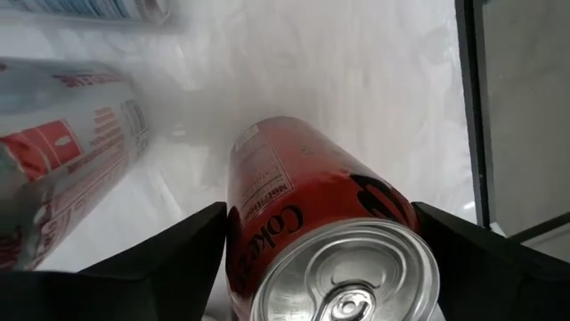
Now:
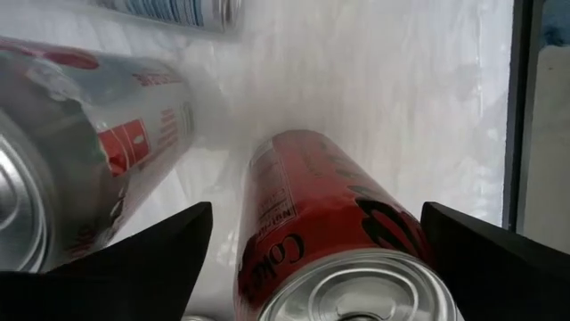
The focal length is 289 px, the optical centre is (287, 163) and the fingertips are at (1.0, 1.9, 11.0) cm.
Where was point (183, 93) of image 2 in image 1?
[125, 91]
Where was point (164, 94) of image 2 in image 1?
[98, 94]
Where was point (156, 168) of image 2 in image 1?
[95, 169]
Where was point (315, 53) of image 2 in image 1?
[261, 32]
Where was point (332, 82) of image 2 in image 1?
[285, 61]
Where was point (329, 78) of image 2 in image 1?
[281, 58]
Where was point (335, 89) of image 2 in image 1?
[290, 68]
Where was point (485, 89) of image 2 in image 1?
[454, 51]
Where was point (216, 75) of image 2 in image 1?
[162, 69]
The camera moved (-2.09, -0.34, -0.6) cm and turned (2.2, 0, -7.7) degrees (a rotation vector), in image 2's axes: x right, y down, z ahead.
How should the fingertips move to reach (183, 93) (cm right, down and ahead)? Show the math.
In image 1: (125, 91)
Lens distortion: small
Corrected for the turn = (125, 91) rotated by (-2.2, 0, 7.7) degrees = (137, 82)
Parallax in x = 137 − 183 = -46 px
Pixels from centre = 137 − 287 = -150 px
Depth = (focal length × move right − pixels from centre × move ahead) / parallax = (289 × (-2.09) − (-150) × (-0.6)) / (-46) = (-604.01 − 90) / (-46) = -694.01 / (-46) = 15.1 cm
Right of the camera = (x − centre x) × depth / focal length = (183 − 287) × 15.1 / 289 = -5.4 cm
Down from the camera = (y − centre y) × depth / focal length = (93 − 163) × 15.1 / 289 = -3.7 cm
Offset = (right, down, depth) − fingertips = (-5.4, -3.7, 15.1) − (1.0, 1.9, 11.0) = (-6.4, -5.6, 4.1) cm
Would the fingertips close on that exact spot? no
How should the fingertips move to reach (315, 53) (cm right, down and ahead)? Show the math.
In image 1: (261, 32)
Lens distortion: small
Corrected for the turn = (261, 32) rotated by (-2.2, 0, 7.7) degrees = (278, 43)
Parallax in x = 278 − 315 = -37 px
Pixels from centre = 278 − 287 = -9 px
Depth = (focal length × move right − pixels from centre × move ahead) / parallax = (289 × (-2.09) − (-9) × (-0.6)) / (-37) = (-604.01 − 5.4) / (-37) = -609.41 / (-37) = 16.5 cm
Right of the camera = (x − centre x) × depth / focal length = (315 − 287) × 16.5 / 289 = 1.6 cm
Down from the camera = (y − centre y) × depth / focal length = (53 − 163) × 16.5 / 289 = -6.3 cm
Offset = (right, down, depth) − fingertips = (1.6, -6.3, 16.5) − (1.0, 1.9, 11.0) = (0.6, -8.2, 5.5) cm
Would the fingertips close on that exact spot? no
